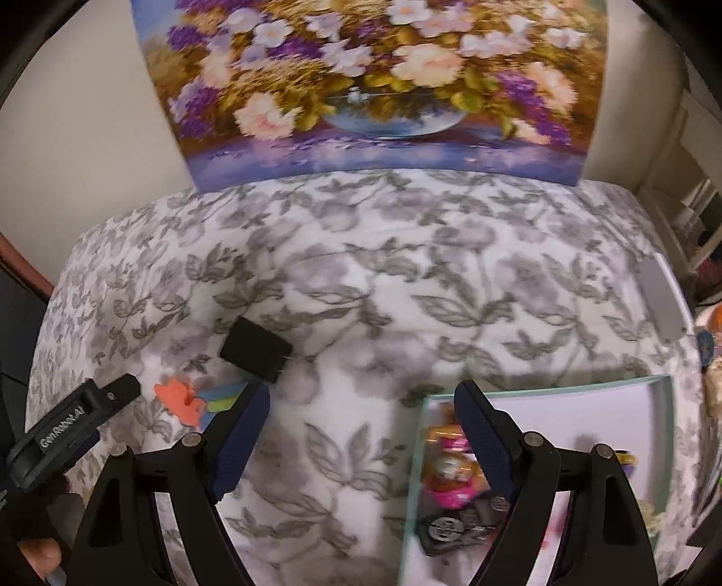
distance from camera to point <576, 319> ... 21.6cm
point <252, 126> depth value ... 27.9cm
front-most of point <380, 379>, point <174, 205> ... point <380, 379>
